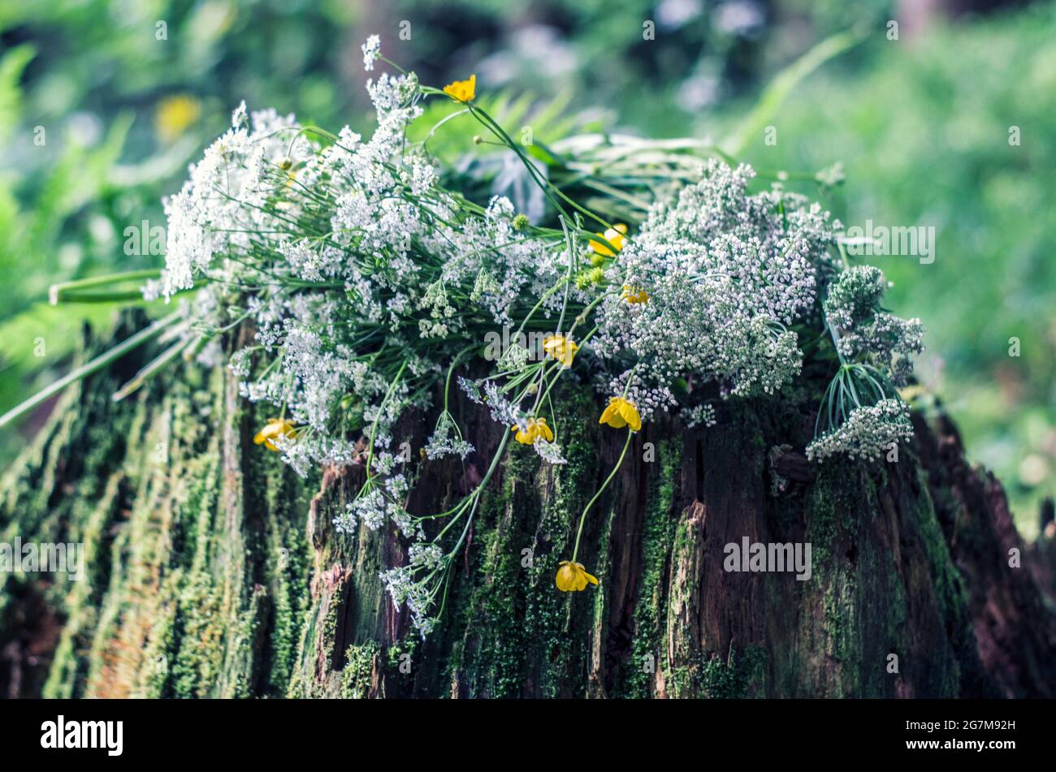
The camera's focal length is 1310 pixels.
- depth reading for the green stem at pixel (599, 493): 23.4 inches
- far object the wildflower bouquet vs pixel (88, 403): pixel (88, 403)
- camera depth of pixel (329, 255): 23.9 inches
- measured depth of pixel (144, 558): 29.7 inches
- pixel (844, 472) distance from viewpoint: 24.8 inches
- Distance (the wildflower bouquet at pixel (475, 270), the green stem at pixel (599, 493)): 4.7 inches
